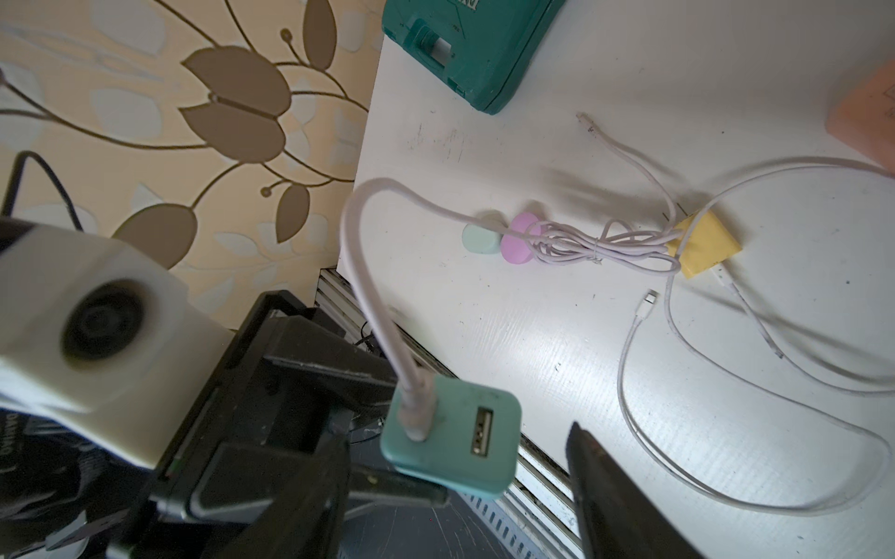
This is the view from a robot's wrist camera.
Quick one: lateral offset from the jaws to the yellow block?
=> right: 20.6 cm
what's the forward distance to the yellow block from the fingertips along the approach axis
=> 17.5 cm
